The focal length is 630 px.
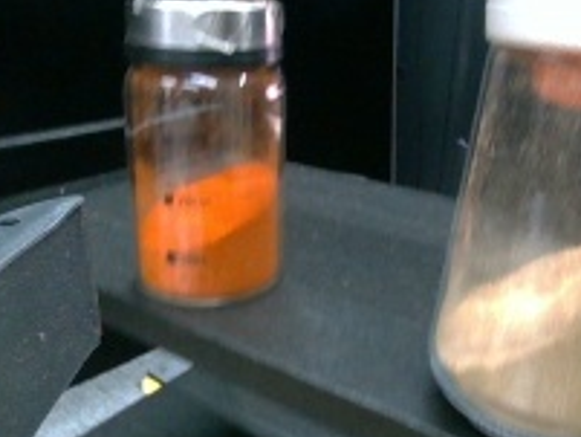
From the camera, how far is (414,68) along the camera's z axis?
1662 millimetres

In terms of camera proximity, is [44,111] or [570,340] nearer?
[570,340]

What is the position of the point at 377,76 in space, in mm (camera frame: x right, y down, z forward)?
(172, -280, 1218)

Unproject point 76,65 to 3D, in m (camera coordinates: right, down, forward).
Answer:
(-0.406, -0.294, 1.214)

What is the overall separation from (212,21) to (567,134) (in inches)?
4.19

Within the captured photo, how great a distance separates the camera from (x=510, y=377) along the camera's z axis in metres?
0.149

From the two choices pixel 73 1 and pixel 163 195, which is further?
pixel 73 1

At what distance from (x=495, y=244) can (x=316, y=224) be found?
154 mm

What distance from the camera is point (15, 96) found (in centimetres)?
115.1

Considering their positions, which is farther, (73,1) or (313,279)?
(73,1)

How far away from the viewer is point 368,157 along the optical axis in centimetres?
128.5

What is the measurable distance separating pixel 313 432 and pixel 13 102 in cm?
96.9

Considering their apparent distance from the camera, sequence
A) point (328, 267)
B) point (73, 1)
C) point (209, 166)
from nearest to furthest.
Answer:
point (209, 166)
point (328, 267)
point (73, 1)

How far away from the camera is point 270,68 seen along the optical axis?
0.658ft

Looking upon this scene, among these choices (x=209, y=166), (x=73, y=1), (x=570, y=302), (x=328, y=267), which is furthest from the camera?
(x=73, y=1)

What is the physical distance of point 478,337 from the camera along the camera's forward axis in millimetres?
155

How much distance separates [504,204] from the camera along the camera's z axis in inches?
5.71

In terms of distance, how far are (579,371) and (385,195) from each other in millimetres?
208

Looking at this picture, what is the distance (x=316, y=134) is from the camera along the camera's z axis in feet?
4.341

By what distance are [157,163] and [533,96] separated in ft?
0.391

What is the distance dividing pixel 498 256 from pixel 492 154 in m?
0.024

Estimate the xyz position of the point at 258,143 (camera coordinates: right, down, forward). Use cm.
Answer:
(-1.0, -2.5, 20.5)

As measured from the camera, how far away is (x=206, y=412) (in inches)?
16.23
